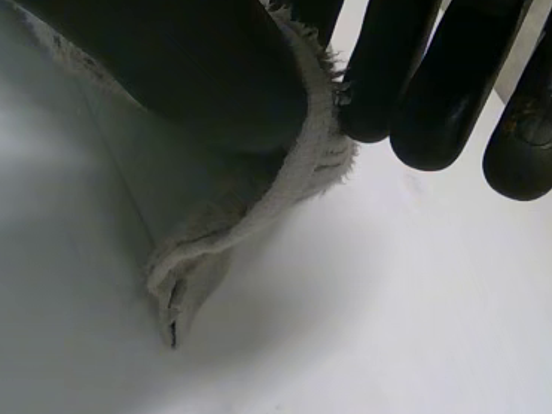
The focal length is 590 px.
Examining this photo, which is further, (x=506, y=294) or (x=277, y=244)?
(x=506, y=294)

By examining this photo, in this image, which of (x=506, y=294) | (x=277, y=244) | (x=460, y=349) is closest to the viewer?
(x=277, y=244)

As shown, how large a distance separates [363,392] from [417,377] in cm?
3.9

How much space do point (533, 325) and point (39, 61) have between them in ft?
1.02

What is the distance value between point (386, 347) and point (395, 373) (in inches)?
0.42

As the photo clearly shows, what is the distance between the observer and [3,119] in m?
0.17

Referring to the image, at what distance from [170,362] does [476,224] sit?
27.0 cm

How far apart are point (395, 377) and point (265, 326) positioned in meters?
0.07

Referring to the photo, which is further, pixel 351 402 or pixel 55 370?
pixel 351 402

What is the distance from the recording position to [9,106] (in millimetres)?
178

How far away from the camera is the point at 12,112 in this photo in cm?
17.7

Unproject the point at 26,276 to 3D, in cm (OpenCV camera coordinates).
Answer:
(-6.2, 1.7, 15.4)

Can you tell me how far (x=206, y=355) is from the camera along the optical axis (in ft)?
0.58

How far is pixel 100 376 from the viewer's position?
0.15m

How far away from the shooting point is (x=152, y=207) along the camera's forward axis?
0.633 feet

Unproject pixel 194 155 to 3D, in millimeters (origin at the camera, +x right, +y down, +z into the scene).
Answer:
(-29, -19, 218)

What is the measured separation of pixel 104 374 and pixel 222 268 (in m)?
0.06

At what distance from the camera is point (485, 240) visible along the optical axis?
14.76 inches

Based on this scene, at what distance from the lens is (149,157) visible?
0.20 metres

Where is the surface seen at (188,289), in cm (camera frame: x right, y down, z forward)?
(-2.6, 2.5, 18.3)

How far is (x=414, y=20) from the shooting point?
0.467 ft

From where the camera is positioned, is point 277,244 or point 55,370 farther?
point 277,244

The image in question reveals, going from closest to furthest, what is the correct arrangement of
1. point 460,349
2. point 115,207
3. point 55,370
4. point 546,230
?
1. point 55,370
2. point 115,207
3. point 460,349
4. point 546,230
